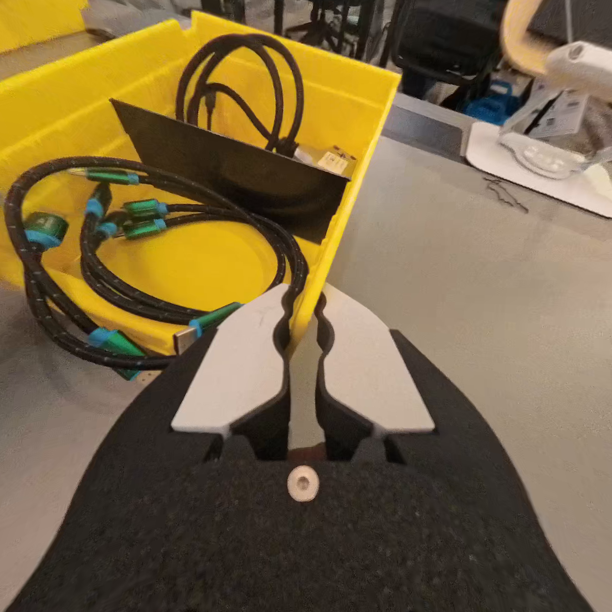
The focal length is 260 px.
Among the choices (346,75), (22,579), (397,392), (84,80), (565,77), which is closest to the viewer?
(397,392)

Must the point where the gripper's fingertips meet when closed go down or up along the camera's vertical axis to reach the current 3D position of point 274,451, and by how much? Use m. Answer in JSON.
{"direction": "down", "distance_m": 0.101}

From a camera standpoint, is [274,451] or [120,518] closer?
[120,518]

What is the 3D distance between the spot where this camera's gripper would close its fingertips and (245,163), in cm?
13.0

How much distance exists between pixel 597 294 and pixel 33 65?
79.0 centimetres

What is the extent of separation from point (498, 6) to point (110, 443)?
1.894 metres

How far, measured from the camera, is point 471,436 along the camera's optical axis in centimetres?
6.1

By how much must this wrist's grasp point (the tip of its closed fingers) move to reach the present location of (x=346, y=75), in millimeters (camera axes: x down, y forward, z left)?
(-210, 101, -39)

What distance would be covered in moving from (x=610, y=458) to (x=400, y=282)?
7.74 inches

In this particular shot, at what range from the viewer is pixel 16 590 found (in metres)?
0.120

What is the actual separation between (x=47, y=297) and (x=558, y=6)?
47.9 cm

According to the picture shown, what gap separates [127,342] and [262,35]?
0.882ft

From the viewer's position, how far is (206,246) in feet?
0.760

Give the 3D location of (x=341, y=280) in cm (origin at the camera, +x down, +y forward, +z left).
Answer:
(-2.4, 24.0, -3.3)

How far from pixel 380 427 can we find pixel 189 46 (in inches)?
14.17

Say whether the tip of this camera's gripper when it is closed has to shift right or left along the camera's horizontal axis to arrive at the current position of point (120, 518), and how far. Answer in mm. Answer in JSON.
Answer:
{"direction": "left", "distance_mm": 32}

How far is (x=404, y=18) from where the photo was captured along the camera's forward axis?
3.880 feet

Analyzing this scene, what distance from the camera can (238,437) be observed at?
0.060 meters

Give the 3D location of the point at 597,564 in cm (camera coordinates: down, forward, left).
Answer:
(15.5, 15.4, -17.5)

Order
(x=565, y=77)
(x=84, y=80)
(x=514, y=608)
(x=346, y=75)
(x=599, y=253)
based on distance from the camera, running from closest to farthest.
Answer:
(x=514, y=608) → (x=84, y=80) → (x=346, y=75) → (x=565, y=77) → (x=599, y=253)

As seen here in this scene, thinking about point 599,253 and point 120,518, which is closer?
point 120,518

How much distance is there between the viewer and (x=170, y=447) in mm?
58

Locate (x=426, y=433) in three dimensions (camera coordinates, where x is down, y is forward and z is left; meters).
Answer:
(0.031, 0.062, -0.029)

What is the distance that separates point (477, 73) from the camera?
1283 mm

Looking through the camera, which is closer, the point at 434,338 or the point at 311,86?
the point at 434,338

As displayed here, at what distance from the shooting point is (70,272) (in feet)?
0.650

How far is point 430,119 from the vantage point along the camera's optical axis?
44.1 centimetres
